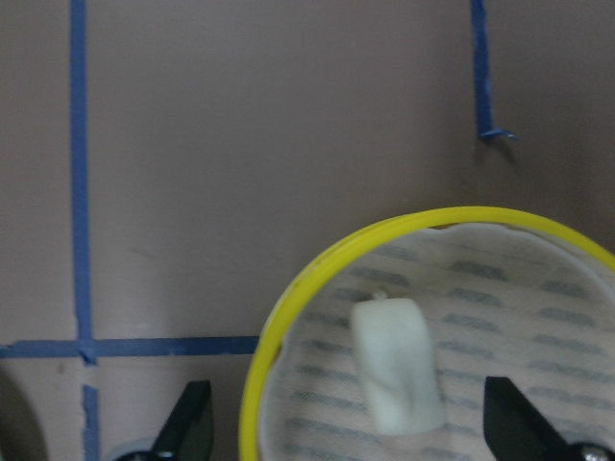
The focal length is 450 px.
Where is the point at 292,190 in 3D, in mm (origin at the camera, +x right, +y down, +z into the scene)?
(-10, -25, 268)

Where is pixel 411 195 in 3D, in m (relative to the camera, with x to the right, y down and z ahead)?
(0.061, -0.022, 0.269)

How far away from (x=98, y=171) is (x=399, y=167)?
0.591 ft

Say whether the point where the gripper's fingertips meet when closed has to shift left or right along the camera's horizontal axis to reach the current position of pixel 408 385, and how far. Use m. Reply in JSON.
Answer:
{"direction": "right", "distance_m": 0.040}

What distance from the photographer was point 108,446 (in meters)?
0.259

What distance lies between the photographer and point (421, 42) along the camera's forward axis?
274 millimetres

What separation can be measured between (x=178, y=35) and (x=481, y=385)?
267 mm

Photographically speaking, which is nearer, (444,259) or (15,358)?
(444,259)

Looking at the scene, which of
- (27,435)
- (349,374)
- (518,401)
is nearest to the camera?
(518,401)

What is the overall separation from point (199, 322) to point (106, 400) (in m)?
0.071

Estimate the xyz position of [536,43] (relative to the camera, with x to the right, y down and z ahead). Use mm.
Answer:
(141, -117, 276)

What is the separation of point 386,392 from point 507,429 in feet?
0.362

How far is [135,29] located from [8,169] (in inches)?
4.46

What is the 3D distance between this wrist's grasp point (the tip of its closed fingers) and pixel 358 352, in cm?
7.6

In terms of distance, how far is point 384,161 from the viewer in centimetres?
26.9

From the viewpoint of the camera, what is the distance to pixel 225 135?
268 millimetres

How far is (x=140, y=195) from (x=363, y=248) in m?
0.142

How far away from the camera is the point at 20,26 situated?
0.269 meters

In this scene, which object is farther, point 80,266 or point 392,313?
point 80,266

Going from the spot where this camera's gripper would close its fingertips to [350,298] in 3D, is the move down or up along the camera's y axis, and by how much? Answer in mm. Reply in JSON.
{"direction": "up", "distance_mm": 23}

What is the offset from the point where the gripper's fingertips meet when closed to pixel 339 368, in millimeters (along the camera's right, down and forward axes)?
(3, 14, 74)

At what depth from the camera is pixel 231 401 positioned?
0.856 ft

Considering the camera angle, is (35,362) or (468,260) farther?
(35,362)

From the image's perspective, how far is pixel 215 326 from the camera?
26.3 cm

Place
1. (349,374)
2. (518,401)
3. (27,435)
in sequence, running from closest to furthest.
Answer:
(518,401), (349,374), (27,435)

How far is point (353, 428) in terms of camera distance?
0.765ft

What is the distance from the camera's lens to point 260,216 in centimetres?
26.7
